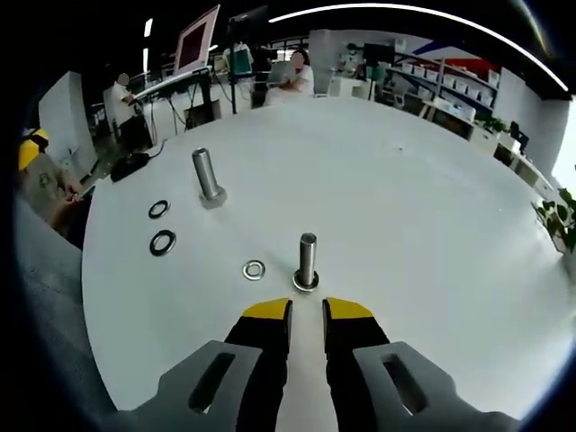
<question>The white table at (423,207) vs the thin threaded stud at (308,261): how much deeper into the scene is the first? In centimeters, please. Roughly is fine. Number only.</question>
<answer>10</answer>
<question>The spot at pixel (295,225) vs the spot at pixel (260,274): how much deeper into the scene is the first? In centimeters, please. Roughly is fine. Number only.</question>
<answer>4</answer>
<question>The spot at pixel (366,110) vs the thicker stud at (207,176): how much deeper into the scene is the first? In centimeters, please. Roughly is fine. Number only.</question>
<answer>43</answer>
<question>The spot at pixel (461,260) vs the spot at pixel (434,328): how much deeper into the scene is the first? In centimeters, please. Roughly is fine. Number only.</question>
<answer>4</answer>
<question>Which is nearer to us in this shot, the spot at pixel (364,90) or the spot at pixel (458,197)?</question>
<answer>spot at pixel (458,197)</answer>
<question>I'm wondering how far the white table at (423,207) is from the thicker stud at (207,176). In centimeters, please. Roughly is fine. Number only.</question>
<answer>27</answer>
